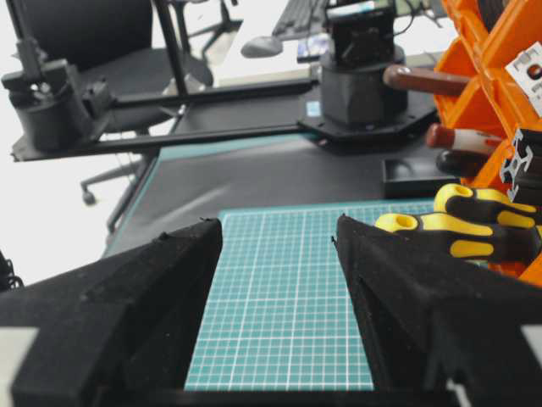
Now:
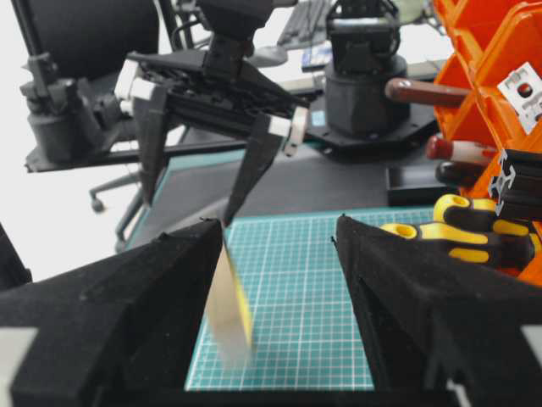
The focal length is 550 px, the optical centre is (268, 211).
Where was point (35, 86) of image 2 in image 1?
[24, 72]
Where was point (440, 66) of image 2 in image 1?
[439, 56]
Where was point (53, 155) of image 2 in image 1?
[41, 143]
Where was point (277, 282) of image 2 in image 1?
[269, 276]
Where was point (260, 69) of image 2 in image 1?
[254, 59]
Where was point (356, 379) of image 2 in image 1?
[350, 377]
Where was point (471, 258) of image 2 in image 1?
[474, 250]
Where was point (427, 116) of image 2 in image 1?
[425, 107]
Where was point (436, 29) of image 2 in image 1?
[434, 21]
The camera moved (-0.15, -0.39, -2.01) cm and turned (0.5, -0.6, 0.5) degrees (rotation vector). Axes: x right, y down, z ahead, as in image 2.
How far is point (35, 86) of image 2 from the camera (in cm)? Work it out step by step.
Match in image 1: (24, 72)
Lens distortion: small
Corrected for the turn = (24, 72) rotated by (-0.5, 0.6, -0.5) degrees = (30, 80)
Disparity in y = 80 - 86 = -6 px, too small to triangulate
Depth by eye ~ 79.3 cm
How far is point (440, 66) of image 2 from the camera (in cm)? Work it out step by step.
Match in image 1: (439, 56)
Lens distortion: small
Corrected for the turn = (439, 56) rotated by (-0.5, 0.6, -0.5) degrees = (444, 59)
Disparity in y = 59 - 66 = -7 px, too small to triangulate
Depth by eye ~ 109.3 cm
